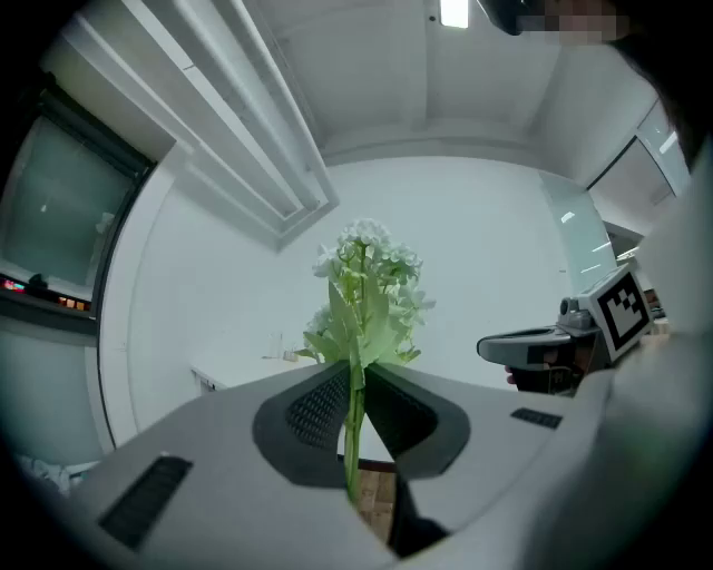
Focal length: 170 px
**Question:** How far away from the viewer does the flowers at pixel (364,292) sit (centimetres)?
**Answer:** 12.2

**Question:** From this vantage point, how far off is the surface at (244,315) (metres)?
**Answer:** 0.988

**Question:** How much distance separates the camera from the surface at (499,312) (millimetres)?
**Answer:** 872

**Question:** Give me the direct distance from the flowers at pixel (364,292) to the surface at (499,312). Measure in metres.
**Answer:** 1.186

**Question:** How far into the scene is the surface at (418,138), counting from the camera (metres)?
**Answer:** 1.460

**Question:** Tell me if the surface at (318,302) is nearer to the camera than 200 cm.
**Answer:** Yep

